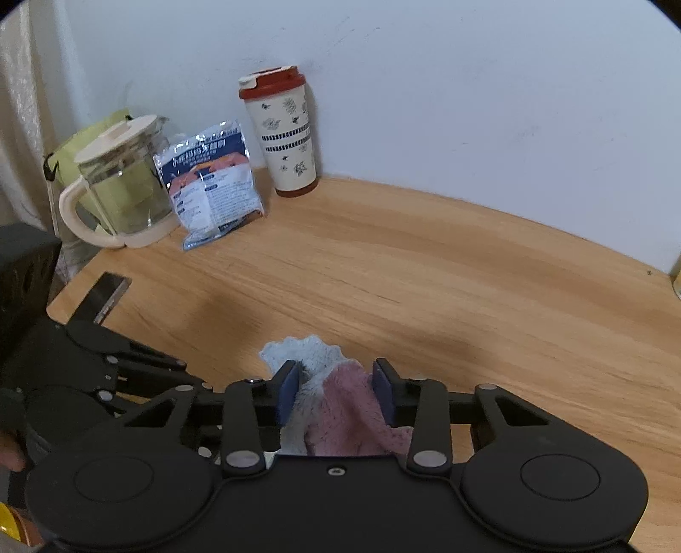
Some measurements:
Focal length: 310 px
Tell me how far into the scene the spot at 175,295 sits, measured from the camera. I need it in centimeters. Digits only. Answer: 35.5
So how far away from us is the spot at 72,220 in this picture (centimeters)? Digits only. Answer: 36.6
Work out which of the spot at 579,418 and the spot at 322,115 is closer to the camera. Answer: spot at 579,418
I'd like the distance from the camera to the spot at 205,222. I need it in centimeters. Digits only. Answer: 39.0
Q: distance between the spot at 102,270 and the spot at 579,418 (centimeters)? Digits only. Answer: 64.9
